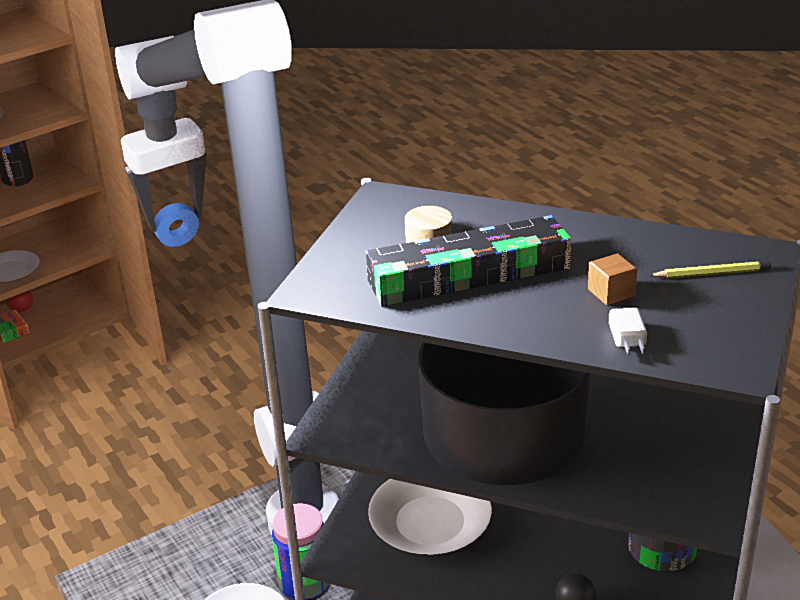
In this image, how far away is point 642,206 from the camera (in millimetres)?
3581

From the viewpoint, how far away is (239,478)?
2652 mm

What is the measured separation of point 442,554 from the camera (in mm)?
1338

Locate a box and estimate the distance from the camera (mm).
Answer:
(467, 260), 1122 mm

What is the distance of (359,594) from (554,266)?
585 millimetres

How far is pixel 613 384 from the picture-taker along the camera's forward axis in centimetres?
129.5

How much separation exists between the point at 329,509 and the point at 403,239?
1.761 ft

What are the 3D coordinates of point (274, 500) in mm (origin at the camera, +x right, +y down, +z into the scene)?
(-171, 273, 1641)

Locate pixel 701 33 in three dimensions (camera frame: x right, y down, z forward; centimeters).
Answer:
(113.0, -99.9, 450.8)

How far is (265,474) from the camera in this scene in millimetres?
2659

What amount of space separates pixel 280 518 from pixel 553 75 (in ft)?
10.45

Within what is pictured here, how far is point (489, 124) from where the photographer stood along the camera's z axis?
4087mm

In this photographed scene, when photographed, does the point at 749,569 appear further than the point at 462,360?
No

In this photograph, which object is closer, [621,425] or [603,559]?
[621,425]

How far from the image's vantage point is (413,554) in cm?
134.0

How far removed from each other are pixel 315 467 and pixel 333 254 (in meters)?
0.46

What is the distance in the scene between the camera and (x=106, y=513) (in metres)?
2.58
